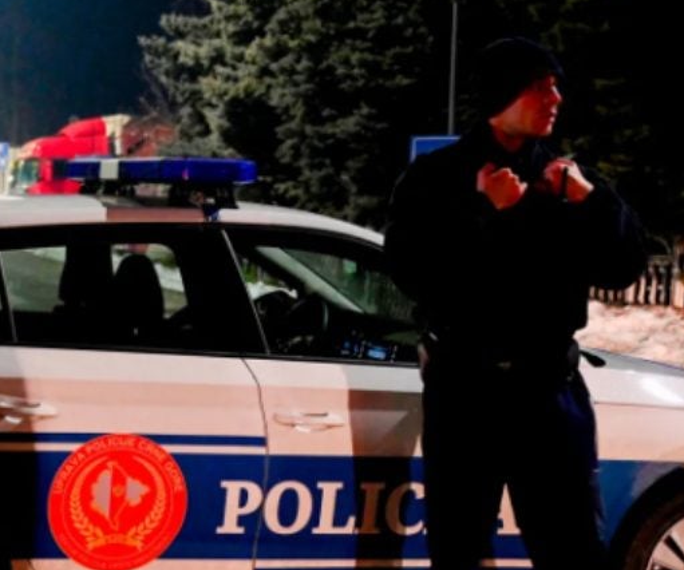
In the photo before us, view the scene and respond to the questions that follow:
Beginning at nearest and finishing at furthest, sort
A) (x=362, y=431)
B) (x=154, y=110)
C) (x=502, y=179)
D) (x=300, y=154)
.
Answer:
(x=502, y=179), (x=362, y=431), (x=300, y=154), (x=154, y=110)

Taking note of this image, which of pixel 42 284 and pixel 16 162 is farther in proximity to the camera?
pixel 16 162

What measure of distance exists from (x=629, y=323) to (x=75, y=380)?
1503cm

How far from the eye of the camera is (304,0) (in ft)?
97.3

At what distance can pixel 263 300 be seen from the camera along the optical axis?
5.96 meters

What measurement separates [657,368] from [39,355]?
2.09 m

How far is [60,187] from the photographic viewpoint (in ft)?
23.8

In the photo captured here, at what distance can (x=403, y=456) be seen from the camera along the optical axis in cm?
501

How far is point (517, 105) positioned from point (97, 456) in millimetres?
1580

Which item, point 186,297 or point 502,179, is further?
point 186,297

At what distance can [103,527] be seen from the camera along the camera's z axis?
479 centimetres

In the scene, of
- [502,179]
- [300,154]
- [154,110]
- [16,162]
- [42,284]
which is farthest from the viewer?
[154,110]

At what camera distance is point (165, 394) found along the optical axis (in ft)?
15.8

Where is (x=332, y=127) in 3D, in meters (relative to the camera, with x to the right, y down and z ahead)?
(-0.18, -2.80, 29.46)

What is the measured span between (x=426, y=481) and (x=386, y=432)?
0.51m

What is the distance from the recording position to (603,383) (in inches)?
207

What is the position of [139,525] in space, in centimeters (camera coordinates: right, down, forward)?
(-60, 72, 482)

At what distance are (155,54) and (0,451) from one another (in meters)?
30.7

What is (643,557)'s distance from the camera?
5.27 m

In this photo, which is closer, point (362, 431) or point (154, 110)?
point (362, 431)

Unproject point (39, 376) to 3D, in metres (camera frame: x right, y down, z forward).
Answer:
(-0.89, 0.27, 4.77)

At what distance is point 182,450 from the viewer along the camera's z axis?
482 centimetres

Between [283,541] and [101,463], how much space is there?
61 cm
